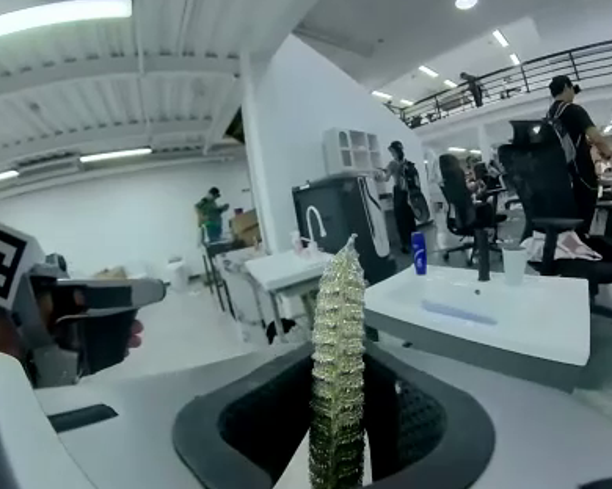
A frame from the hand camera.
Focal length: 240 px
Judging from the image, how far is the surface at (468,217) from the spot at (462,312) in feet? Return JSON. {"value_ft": 5.9}
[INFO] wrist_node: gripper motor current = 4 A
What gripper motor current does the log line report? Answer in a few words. 4 A
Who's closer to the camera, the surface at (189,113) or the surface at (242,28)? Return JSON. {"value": "surface at (242,28)"}
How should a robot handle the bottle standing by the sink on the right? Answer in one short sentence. Grip it gently around the middle and keep it upright so it doesn't tip or spill.
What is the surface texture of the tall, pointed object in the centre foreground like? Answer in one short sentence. It is ridged and shiny, with stacked bumpy bands.
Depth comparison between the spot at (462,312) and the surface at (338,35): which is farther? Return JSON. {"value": "surface at (338,35)"}
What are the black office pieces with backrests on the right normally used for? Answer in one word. Sitting
